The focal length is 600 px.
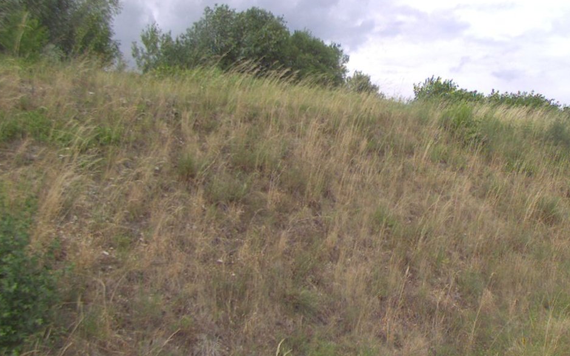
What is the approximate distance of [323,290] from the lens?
6983mm

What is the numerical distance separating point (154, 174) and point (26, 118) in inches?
62.6

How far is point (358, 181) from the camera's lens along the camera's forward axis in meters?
9.58

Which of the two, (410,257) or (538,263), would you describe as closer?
(410,257)

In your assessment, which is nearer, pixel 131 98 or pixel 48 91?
pixel 48 91

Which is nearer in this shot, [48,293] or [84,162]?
[48,293]

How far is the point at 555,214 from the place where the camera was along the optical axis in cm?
1164

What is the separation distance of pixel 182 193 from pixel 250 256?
139cm

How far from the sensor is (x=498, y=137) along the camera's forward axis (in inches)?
572

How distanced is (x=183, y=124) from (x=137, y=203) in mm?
2198

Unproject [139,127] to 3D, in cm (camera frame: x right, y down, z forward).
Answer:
(-195, -67, 869)

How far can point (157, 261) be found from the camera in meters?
6.54

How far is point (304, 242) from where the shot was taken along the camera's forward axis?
758cm

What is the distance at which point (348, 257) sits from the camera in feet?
25.1

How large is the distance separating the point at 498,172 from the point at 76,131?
28.1 feet

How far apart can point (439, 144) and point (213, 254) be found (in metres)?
6.67

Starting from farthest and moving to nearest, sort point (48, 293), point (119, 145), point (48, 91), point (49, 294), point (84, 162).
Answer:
1. point (48, 91)
2. point (119, 145)
3. point (84, 162)
4. point (48, 293)
5. point (49, 294)

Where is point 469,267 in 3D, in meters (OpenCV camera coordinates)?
(2.61, 1.22, 8.22)

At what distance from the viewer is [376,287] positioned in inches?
285

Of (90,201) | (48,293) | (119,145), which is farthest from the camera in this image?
(119,145)

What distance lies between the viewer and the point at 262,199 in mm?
8141

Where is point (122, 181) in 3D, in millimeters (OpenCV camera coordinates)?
(-1837, 50, 7293)

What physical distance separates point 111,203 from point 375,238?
11.3ft
